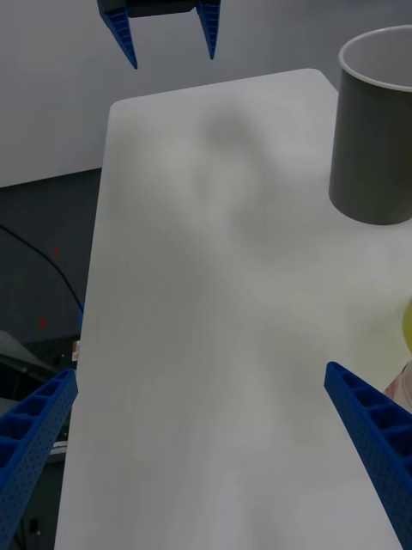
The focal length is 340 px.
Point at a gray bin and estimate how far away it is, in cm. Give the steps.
Pixel: (373, 146)
Opposite edges: (370, 32), (370, 223)
Size in pixels = 223 - 32 = 191 px
Real size: about 28.0 cm
Distance from the camera = focal length * real size / size in pixels = 340 * 28.0 / 191 = 49.8 cm
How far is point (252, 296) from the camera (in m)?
0.505
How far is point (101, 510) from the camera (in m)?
0.351
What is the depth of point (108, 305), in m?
0.515
